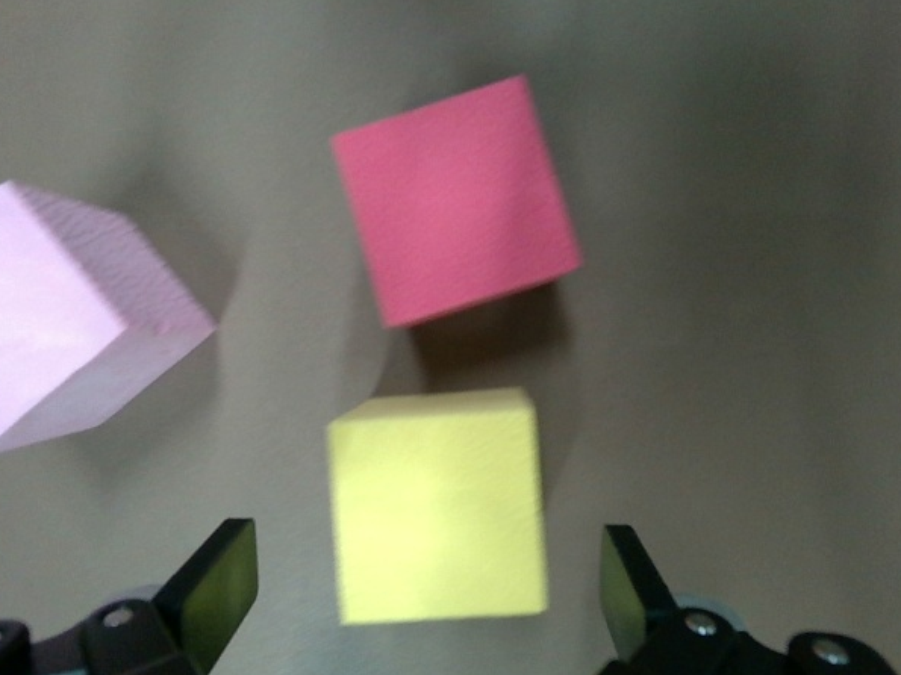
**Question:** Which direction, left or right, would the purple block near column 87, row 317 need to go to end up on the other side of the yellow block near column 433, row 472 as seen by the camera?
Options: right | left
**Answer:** right

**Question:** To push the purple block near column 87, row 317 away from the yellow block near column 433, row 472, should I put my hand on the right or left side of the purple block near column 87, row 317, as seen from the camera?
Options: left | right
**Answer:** right

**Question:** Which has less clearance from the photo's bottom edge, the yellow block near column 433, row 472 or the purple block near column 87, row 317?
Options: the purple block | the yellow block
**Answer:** the yellow block

